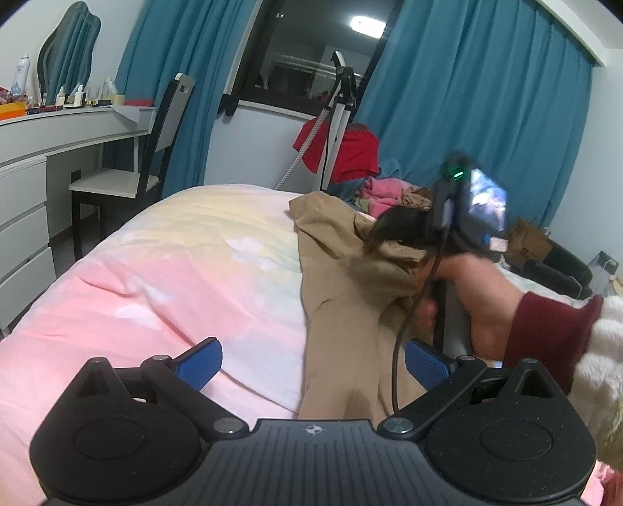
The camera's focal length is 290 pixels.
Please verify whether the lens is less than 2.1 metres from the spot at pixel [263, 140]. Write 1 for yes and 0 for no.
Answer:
1
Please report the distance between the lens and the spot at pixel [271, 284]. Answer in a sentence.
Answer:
I'd estimate 0.31 metres.
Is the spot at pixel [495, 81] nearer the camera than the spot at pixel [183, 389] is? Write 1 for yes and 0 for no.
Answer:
0
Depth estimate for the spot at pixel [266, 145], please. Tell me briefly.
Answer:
Looks like 1.52 metres.
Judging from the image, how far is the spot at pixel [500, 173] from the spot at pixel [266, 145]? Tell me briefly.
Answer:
Around 1.47 metres.
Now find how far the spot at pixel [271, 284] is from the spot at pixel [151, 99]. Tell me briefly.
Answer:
roughly 1.68 metres
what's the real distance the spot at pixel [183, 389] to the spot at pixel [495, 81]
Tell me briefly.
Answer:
Approximately 2.04 metres.
